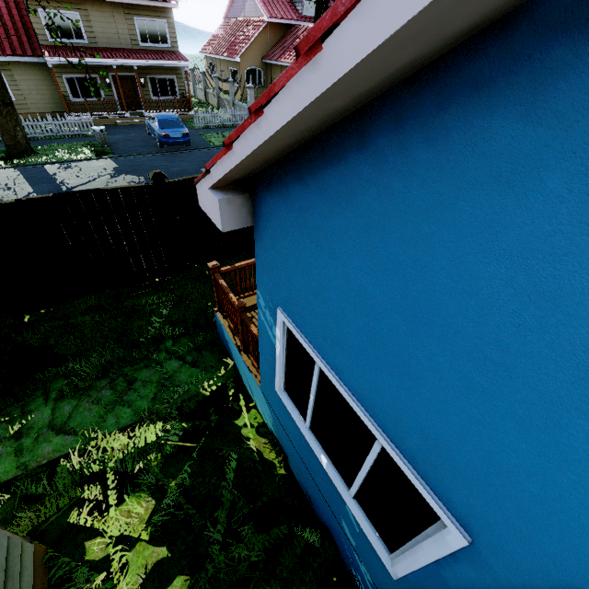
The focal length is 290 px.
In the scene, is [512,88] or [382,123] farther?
[382,123]

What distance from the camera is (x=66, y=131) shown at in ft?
58.8

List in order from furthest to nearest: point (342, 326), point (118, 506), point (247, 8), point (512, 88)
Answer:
point (247, 8) → point (118, 506) → point (342, 326) → point (512, 88)

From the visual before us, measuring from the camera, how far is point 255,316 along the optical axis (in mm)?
5609

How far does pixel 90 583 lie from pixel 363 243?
4785 millimetres

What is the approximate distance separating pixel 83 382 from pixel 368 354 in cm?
535

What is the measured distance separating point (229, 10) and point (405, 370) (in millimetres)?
44692

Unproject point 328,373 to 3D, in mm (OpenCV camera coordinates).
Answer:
(259, 606, 2270)

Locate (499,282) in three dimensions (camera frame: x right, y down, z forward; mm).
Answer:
(696, -39, 1001)

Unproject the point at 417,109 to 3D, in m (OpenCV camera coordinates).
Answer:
(0.44, -0.67, 1.06)

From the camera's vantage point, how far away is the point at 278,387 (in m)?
3.54

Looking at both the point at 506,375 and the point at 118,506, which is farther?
the point at 118,506

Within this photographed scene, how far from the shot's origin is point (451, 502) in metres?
1.56

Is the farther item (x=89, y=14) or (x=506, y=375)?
(x=89, y=14)

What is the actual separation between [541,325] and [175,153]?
1894 centimetres

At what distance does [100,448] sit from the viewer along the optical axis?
4.32 metres

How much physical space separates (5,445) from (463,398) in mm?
6158

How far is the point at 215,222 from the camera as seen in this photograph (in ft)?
8.68

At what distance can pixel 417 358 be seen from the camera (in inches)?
56.9

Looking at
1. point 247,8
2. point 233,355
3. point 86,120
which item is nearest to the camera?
point 233,355

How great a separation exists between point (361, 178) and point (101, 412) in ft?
17.6

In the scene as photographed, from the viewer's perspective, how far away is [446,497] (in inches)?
62.1

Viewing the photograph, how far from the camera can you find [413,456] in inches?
67.6
